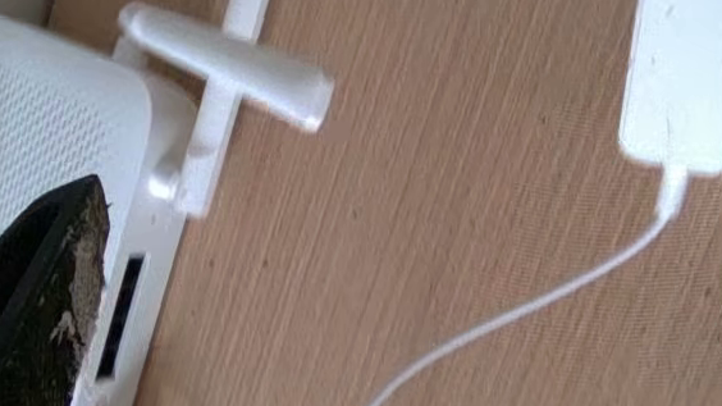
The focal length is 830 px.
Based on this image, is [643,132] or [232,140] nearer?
[643,132]

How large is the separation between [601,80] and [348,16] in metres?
0.097

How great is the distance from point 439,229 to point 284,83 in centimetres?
10.3

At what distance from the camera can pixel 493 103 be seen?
0.917ft

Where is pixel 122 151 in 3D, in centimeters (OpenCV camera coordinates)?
(-9.3, -2.0, 32.2)

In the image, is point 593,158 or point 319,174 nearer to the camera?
point 593,158

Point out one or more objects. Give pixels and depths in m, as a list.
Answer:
- adapter (703, 48): 0.195 m

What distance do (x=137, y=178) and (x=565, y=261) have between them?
16.1 centimetres

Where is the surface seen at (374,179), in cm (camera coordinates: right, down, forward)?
(0.5, -0.8, 30.4)

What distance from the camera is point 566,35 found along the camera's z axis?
0.267m

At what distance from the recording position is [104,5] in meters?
0.391

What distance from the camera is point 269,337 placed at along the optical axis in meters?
0.330

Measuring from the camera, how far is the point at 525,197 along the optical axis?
0.897 feet

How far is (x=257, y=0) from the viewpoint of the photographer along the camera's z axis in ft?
1.042

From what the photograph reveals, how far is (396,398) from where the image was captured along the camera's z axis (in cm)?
30.3

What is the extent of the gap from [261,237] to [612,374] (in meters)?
0.143

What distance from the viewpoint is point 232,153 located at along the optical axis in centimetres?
33.7

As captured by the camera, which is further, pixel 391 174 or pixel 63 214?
pixel 391 174
